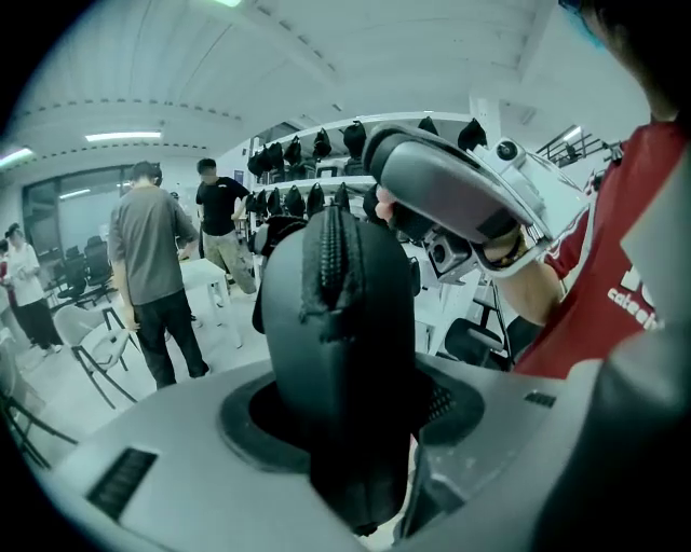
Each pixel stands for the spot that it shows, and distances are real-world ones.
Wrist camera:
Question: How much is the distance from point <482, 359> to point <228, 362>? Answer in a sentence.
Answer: The distance is about 194.8 cm.

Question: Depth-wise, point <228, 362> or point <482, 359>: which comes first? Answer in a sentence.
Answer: I'd say point <482, 359>.

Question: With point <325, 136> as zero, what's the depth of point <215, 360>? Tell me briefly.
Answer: 16.7 cm more distance.

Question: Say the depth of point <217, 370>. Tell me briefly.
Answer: 102.3 cm.

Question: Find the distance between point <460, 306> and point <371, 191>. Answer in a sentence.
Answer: I get 119.8 cm.

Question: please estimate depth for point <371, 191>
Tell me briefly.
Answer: Roughly 89.3 cm from the viewpoint.

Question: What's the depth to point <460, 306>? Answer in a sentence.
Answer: It's roughly 125.0 cm from the lens.

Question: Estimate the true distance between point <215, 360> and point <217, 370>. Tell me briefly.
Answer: Roughly 12.3 cm.

